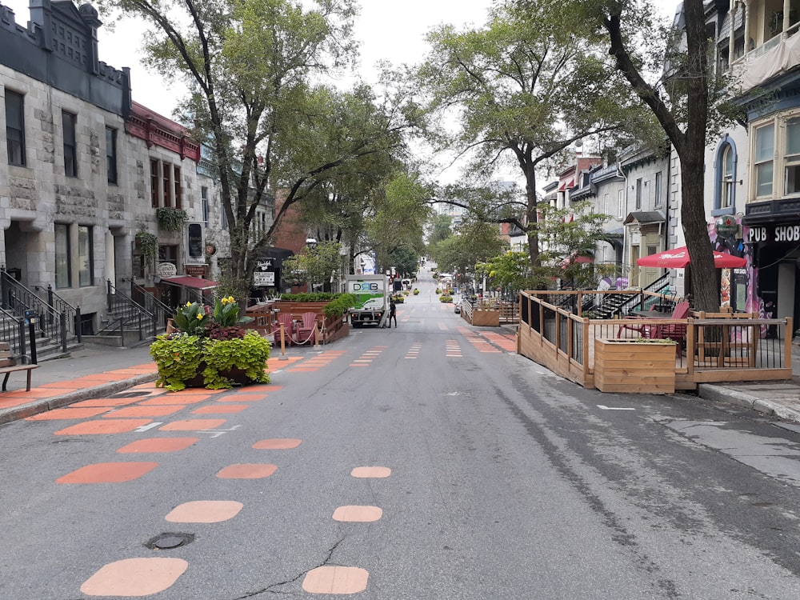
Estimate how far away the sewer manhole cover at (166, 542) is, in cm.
474.2
